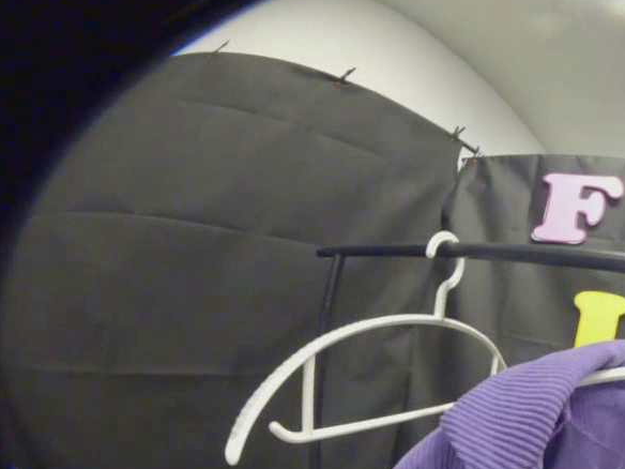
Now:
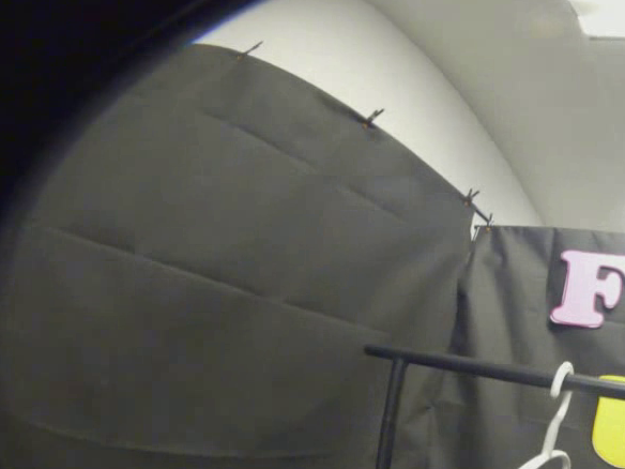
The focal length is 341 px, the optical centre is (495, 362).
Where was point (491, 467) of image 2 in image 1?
[468, 376]
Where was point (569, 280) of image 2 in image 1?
[551, 200]
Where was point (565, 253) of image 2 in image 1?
[548, 176]
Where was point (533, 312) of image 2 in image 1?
[515, 231]
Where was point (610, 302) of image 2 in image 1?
[593, 219]
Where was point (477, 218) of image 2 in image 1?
[465, 152]
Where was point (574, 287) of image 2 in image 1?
[556, 206]
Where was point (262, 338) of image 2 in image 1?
[245, 268]
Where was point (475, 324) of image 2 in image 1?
hidden
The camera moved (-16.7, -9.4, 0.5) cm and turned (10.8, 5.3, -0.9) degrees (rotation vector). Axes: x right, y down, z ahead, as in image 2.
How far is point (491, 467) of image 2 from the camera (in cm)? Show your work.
Match in image 1: (468, 376)
Lens distortion: too large to triangulate
Depth by eye ~ 103.5 cm
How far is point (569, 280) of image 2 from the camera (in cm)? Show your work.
Match in image 1: (551, 200)
Lens distortion: too large to triangulate
Depth by eye ~ 121.6 cm
